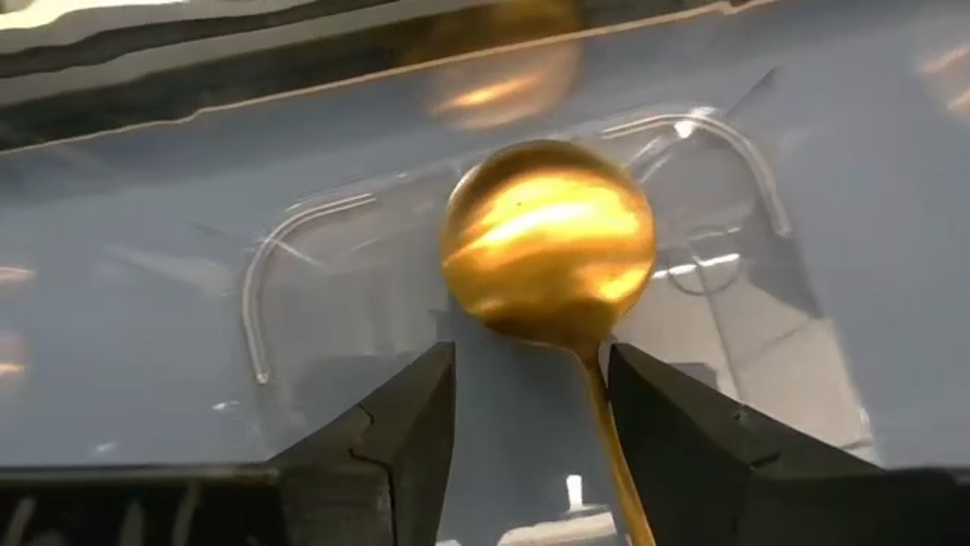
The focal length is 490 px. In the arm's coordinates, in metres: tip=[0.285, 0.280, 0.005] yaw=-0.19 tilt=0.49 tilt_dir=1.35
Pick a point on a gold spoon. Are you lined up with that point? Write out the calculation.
Gold spoon: pixel (547, 229)
Going straight down, the gripper lands at: (534, 363)
Error right in the picture ≈ 0.001 m
Error up in the picture ≈ 0.027 m
Picture right, in the arm's axes = (cos(yaw), sin(yaw)) = (cos(-0.19), sin(-0.19)) = (0.982, -0.189)
Picture up, in the arm's axes = (-sin(yaw), cos(yaw)) = (0.189, 0.982)
Move = error right × picture right + error up × picture up = 0.001 × (0.982, -0.189) + 0.027 × (0.189, 0.982) = (0.006, 0.026) m
Target = tip + move = (0.285, 0.280) + (0.006, 0.026) = (0.291, 0.306) m
Length of the move = √(0.006² + 0.026²) = 0.027 m
Lined up (within 0.02 m)? 0.027 ≥ 0.02, so no
